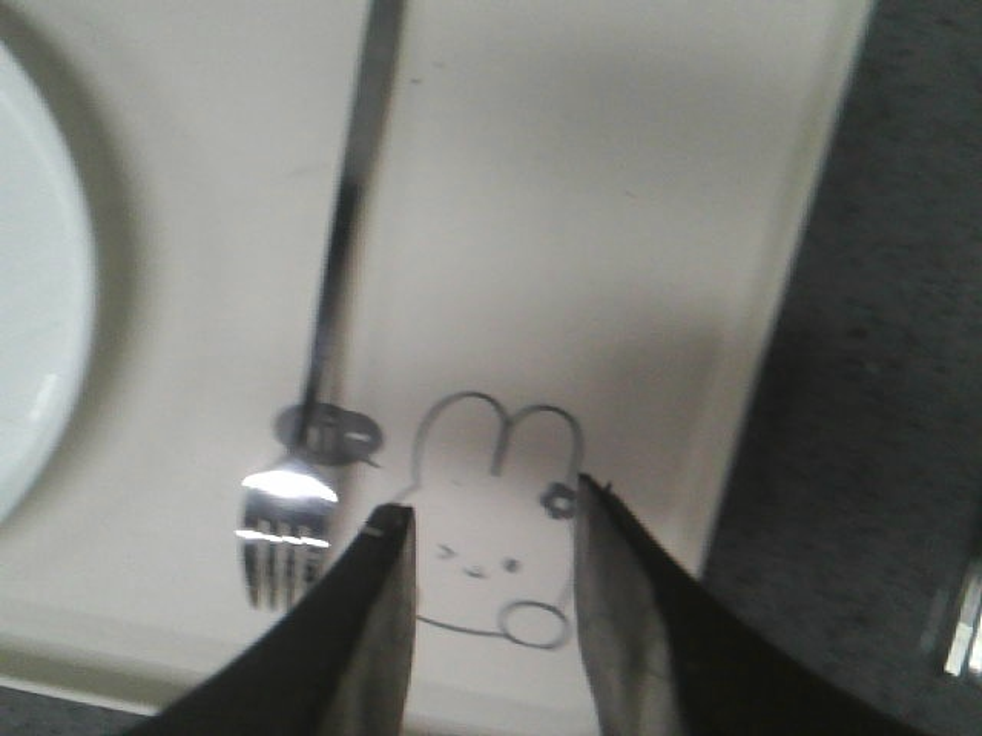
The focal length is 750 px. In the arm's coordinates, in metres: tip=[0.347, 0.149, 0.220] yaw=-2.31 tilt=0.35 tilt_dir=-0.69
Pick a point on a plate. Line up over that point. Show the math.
Plate: at (46, 236)
Spot straight below the gripper: (508, 455)
Offset right in the picture ≈ -0.123 m
Offset up in the picture ≈ 0.064 m
Picture right, in the arm's axes = (cos(yaw), sin(yaw)) = (cos(-2.31), sin(-2.31)) = (-0.674, -0.739)
Picture up, in the arm's axes = (-sin(yaw), cos(yaw)) = (0.739, -0.674)
Move = offset right × picture right + offset up × picture up = -0.123 × (-0.674, -0.739) + 0.064 × (0.739, -0.674) = (0.130, 0.048) m
Target = tip + move = (0.347, 0.149) + (0.130, 0.048) = (0.477, 0.197) m
Distance to move = √(0.130² + 0.048²) = 0.139 m
Lined up before the move (within 0.02 m)? 0.139 ≥ 0.02, so no
